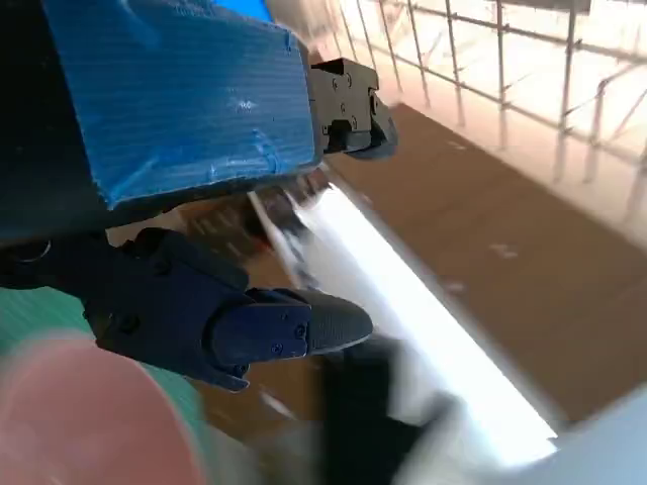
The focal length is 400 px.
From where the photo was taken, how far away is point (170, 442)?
33.3 centimetres

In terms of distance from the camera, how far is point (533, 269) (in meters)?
2.044

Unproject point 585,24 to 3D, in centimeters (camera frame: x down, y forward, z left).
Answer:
(-134.2, 239.0, -160.4)

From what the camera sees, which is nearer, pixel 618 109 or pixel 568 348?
pixel 568 348

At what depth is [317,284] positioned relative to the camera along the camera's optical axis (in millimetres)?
2609

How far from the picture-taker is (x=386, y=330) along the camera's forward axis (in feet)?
7.239

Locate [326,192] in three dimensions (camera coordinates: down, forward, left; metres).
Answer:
(-0.435, 3.285, -0.031)

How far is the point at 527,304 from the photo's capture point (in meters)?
1.933

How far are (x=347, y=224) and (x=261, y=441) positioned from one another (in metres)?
1.668

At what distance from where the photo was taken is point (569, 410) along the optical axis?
63.05 inches

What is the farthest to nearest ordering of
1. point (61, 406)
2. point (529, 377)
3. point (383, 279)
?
point (383, 279) → point (529, 377) → point (61, 406)

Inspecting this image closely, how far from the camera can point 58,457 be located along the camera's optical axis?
30.1cm

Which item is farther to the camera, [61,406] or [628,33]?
[628,33]

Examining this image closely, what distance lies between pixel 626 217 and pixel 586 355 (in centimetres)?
111.8

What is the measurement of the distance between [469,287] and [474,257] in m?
0.202

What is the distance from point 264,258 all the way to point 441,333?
129.7 cm

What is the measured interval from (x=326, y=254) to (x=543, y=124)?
74.84 inches

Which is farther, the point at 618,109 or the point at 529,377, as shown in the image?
the point at 618,109

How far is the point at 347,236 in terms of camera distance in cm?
279.6

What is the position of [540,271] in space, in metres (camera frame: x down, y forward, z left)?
(0.135, 2.022, -1.119)

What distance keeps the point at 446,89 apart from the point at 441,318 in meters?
2.449

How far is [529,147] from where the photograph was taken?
2.919 m

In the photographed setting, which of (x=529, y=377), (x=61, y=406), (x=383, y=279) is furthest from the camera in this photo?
(x=383, y=279)
